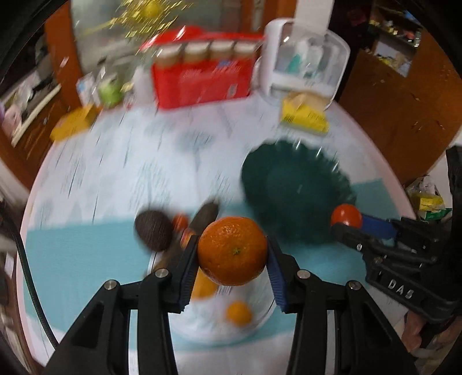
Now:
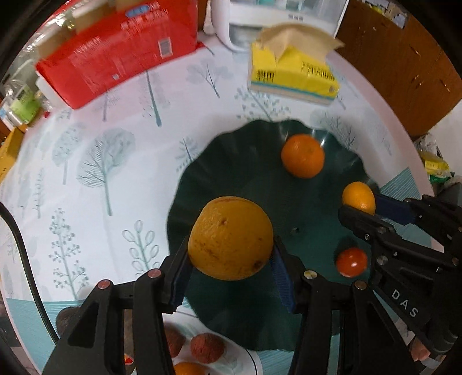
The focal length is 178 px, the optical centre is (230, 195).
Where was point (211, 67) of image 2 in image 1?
[257, 109]
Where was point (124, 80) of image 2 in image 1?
[202, 102]
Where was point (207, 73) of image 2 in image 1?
[255, 113]
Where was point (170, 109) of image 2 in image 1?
[236, 127]
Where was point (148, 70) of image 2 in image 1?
[218, 101]
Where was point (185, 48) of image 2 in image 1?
[242, 93]
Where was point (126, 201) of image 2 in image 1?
[210, 163]
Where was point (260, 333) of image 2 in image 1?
[283, 230]
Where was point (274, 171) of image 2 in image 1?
[289, 162]
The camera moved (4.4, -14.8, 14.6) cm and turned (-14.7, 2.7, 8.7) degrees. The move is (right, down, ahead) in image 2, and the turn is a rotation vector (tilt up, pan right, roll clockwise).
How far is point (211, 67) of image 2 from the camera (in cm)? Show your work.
Match in image 1: (257, 109)
Lens distortion: too large to triangulate
Depth ≈ 24.5 cm
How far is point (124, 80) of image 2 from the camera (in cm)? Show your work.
Match in image 1: (202, 102)
Lens distortion: too large to triangulate
Depth ≈ 22.8 cm
